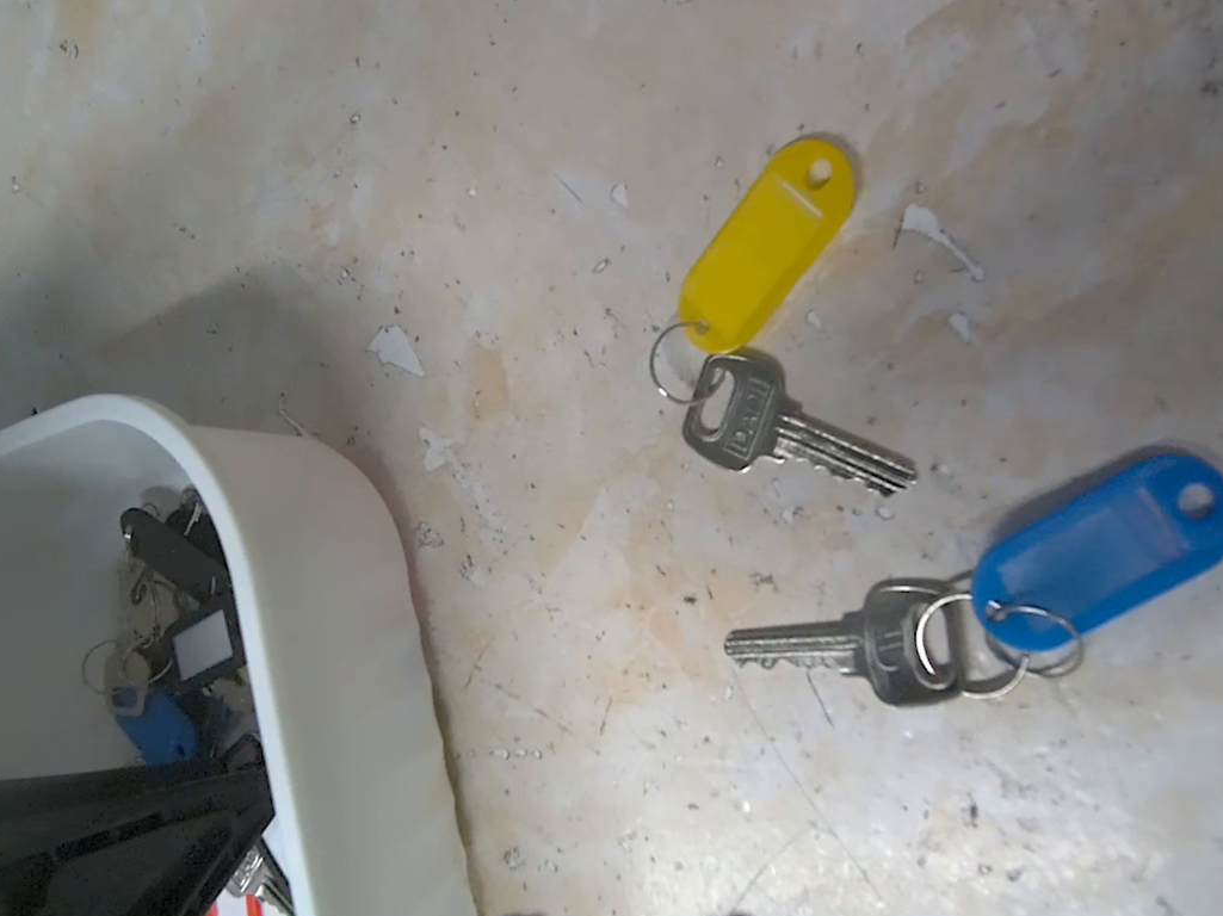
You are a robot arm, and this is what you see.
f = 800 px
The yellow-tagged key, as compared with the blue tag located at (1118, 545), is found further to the left in the image.
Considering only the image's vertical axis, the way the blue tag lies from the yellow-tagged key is down.
